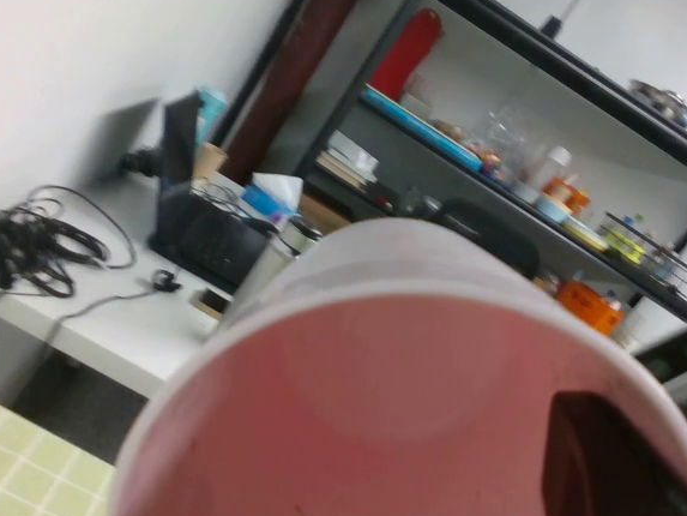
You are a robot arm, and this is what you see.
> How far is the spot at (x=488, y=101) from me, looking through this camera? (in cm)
~216 cm
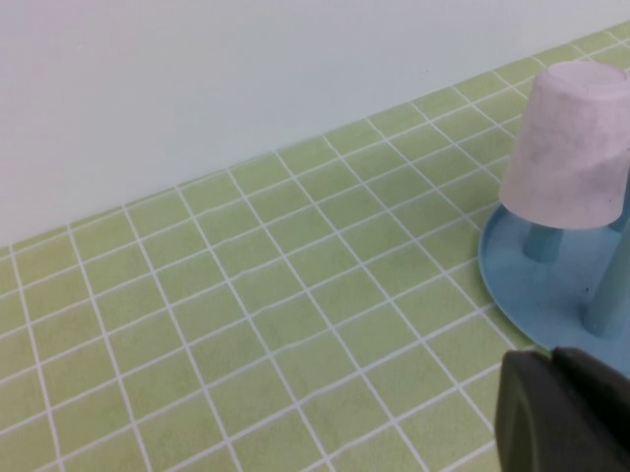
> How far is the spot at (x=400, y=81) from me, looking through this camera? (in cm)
~67 cm
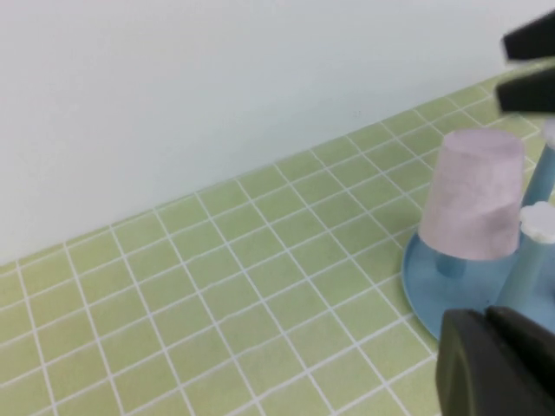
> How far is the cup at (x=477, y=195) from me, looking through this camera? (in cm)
~43 cm
